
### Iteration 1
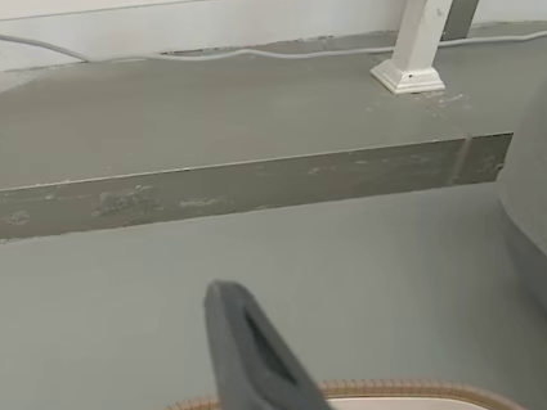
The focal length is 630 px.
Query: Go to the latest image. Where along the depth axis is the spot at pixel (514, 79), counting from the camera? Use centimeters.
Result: Approximately 101.1 cm.
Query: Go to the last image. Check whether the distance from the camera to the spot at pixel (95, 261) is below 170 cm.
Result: Yes.

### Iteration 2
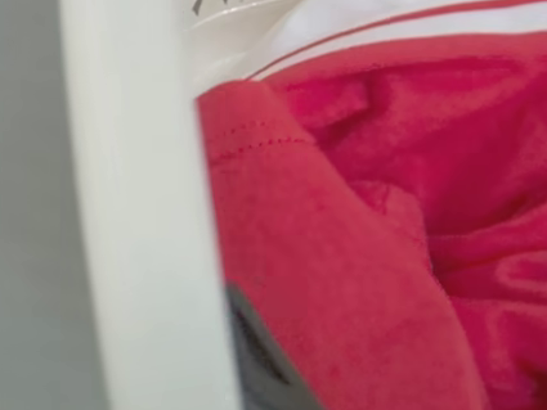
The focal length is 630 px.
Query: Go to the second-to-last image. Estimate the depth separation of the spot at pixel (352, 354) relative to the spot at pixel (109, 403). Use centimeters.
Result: Approximately 9.9 cm.
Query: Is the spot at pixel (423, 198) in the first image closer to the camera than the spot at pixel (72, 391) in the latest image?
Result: No.
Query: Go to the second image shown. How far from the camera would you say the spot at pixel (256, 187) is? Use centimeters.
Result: Approximately 13.2 cm.
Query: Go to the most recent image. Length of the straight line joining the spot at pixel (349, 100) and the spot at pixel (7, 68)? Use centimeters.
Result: Approximately 10.8 cm.
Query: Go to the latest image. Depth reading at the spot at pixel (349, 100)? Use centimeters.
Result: Approximately 16.1 cm.
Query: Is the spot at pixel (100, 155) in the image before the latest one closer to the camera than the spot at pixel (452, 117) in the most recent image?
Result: No.
